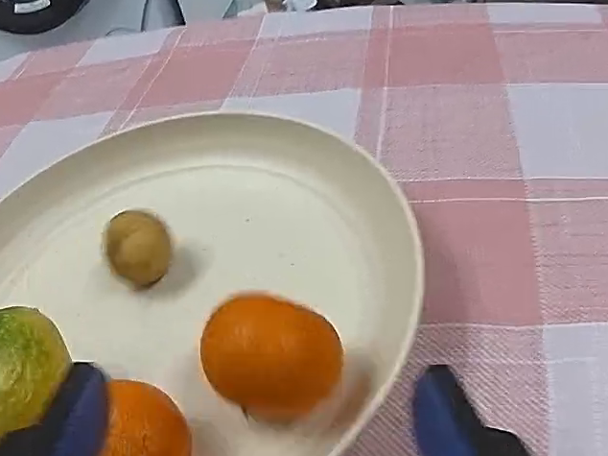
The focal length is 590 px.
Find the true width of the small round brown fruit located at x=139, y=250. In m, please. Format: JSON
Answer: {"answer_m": 0.028}
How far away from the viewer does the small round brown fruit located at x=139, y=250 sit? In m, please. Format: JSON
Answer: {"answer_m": 0.214}
